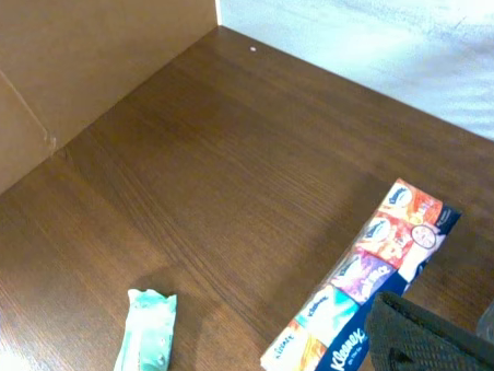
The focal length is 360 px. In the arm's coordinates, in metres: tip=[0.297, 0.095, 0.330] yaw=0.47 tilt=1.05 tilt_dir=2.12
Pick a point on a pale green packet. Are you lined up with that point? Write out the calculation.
Pale green packet: at (145, 349)
Going straight down, the gripper lands: below the image
Gap right in the image ≈ -0.098 m
Gap up in the image ≈ 0.041 m
Image right, in the arm's axes = (cos(yaw), sin(yaw)) = (cos(0.47), sin(0.47)) = (0.892, 0.453)
Image up, in the arm's axes = (-sin(yaw), cos(yaw)) = (-0.453, 0.892)
Move = gap right × image right + gap up × image up = -0.098 × (0.892, 0.453) + 0.041 × (-0.453, 0.892) = (-0.106, -0.008) m
Target = tip + move = (0.297, 0.095) + (-0.106, -0.008) = (0.191, 0.087) m
Length of the move = √((-0.106)² + (-0.008)²) = 0.106 m
Lined up (within 0.02 m)? 0.106 ≥ 0.02, so no
